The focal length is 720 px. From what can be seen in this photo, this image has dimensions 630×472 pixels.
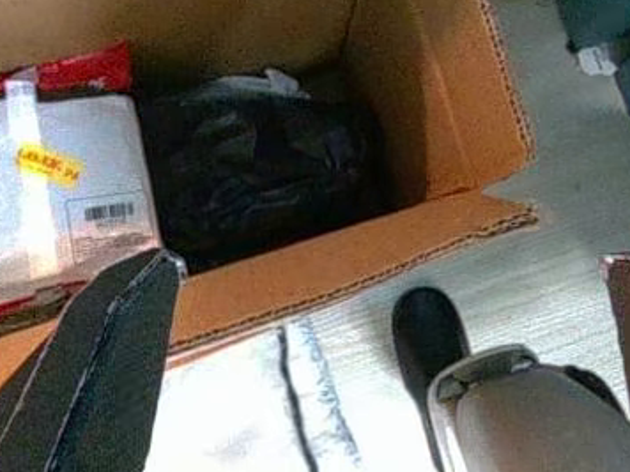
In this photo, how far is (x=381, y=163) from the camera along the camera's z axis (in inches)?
24.22

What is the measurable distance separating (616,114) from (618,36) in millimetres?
83

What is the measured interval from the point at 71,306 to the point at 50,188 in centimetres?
42.5

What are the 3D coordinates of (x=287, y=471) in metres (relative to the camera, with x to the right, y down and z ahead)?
(-0.025, 0.222, 0.692)

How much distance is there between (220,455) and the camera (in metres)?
0.688

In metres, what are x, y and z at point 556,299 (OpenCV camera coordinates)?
(0.243, 0.064, 0.716)

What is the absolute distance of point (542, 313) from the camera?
71.5 centimetres

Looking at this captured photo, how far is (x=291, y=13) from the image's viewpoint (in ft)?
1.746

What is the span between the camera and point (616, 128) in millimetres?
728

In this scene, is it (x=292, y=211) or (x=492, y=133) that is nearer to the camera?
(x=492, y=133)

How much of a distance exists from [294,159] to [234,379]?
0.215 meters

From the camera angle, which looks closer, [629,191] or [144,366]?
[144,366]

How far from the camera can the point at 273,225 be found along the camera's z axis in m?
0.600

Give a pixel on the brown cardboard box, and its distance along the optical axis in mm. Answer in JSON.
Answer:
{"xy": [432, 6], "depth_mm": 384}

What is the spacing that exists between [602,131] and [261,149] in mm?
369

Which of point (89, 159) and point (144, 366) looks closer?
point (144, 366)

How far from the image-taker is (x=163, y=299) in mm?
103

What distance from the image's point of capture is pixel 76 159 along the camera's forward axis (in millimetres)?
492
